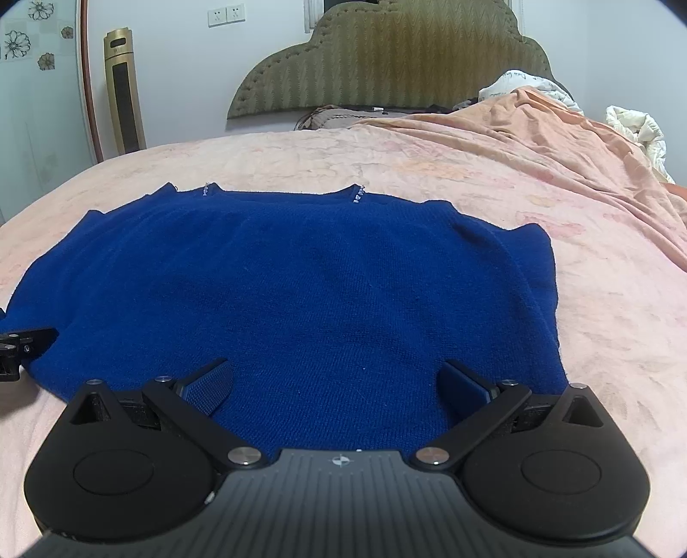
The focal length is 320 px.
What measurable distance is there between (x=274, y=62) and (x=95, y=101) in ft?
3.06

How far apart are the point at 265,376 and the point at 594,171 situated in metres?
0.55

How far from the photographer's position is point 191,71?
1.10 m

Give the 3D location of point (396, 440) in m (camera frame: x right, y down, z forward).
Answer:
(0.022, 0.060, 0.115)

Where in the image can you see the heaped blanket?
(636, 124)

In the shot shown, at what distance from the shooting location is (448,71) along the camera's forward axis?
1260mm

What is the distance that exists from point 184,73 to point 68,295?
1.44 meters

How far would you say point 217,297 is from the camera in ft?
0.59

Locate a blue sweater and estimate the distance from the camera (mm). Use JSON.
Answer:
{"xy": [292, 291], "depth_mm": 181}

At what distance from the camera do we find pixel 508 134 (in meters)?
0.53

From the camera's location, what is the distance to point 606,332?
153mm

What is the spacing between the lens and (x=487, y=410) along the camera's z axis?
2.87 inches

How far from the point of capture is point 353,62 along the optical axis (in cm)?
119.2

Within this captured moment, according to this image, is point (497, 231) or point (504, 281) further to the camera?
point (497, 231)

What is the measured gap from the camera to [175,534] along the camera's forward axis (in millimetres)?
33

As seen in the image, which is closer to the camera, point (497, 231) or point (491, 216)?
point (497, 231)

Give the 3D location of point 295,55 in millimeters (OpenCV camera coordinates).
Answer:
(-199, -1030, 1134)

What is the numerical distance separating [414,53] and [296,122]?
672mm

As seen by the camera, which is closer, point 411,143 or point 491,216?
point 491,216

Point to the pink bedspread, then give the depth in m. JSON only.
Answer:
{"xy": [558, 180], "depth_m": 0.360}
